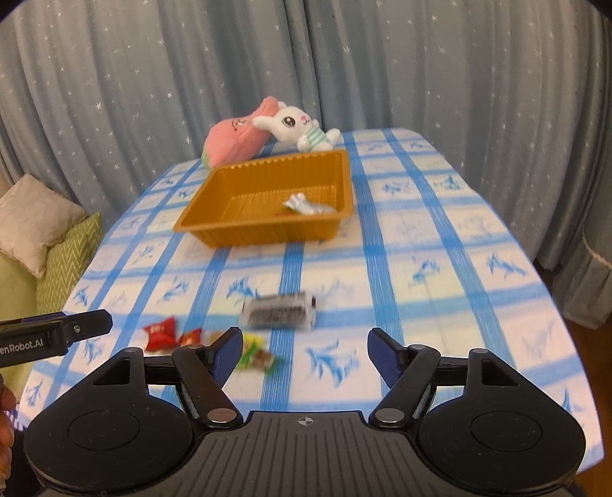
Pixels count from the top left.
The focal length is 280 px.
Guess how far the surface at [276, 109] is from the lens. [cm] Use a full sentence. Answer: The estimated depth of the surface at [276, 109] from the camera is 58.7 cm.
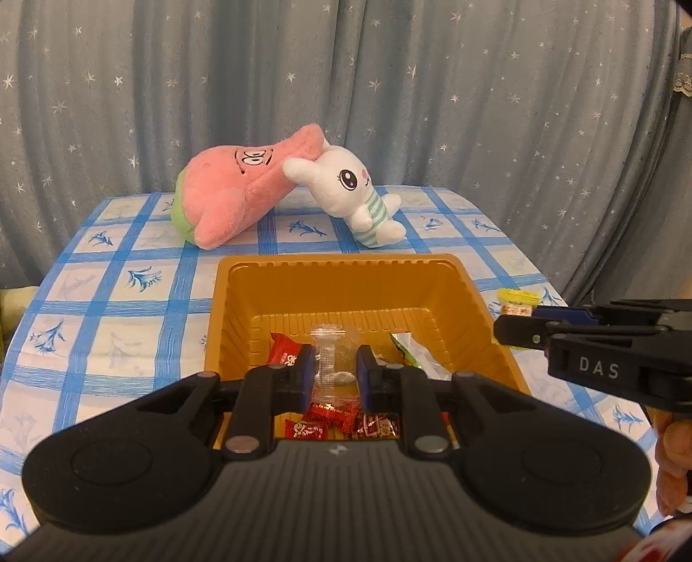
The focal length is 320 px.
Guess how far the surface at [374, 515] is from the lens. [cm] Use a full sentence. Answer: The estimated depth of the surface at [374, 515] from the camera is 4.1 cm.
